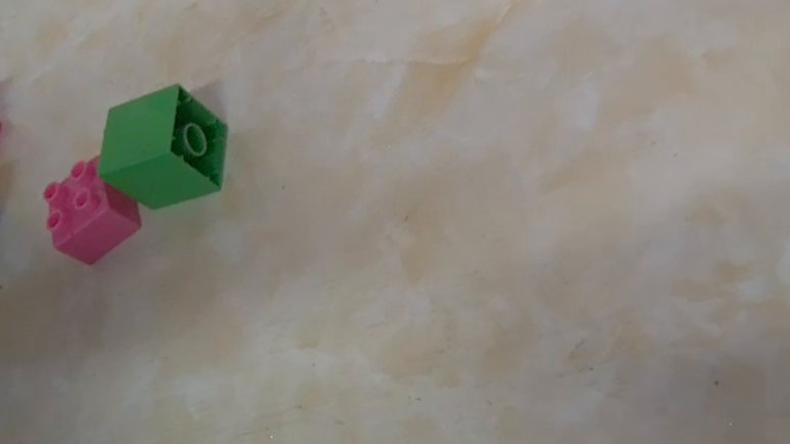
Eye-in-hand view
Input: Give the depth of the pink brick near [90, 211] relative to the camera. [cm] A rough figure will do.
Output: 30cm
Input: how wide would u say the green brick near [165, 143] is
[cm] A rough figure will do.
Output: 5cm
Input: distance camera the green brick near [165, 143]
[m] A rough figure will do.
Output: 0.27m
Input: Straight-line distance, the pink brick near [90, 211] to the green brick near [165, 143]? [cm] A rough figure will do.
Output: 5cm
